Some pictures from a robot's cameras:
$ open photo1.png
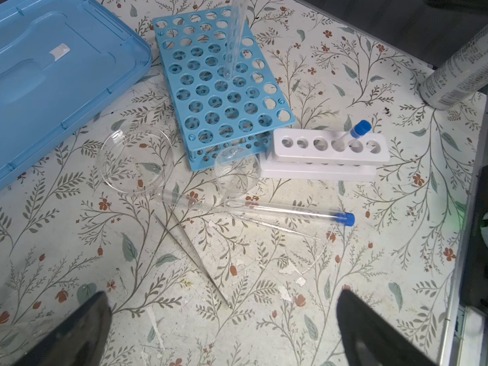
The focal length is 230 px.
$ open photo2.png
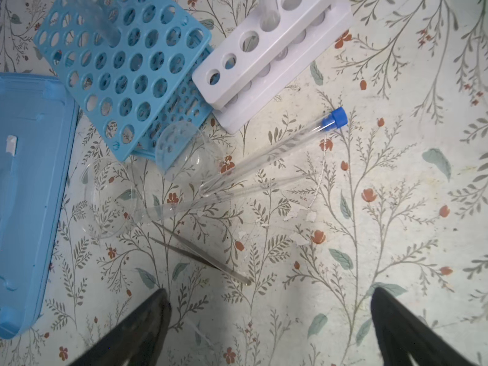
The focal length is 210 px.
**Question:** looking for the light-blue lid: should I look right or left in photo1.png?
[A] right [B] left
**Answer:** [B]

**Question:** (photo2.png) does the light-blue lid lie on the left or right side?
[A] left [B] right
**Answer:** [A]

